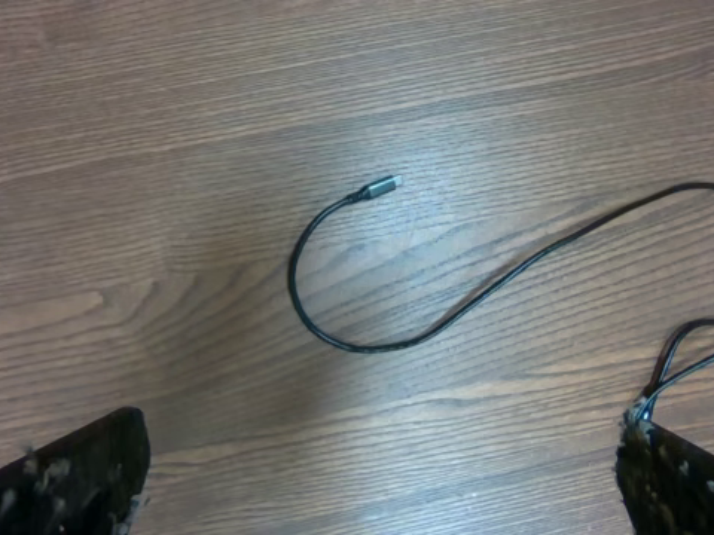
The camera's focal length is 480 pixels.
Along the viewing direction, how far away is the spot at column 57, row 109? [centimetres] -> 34.8 cm
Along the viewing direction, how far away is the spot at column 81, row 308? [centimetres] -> 35.1 cm
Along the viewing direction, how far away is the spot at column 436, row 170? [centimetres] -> 35.7 cm
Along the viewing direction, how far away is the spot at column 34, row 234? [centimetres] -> 34.9 cm
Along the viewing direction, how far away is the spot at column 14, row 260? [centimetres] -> 34.9 cm
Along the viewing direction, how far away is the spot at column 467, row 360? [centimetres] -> 36.0 cm
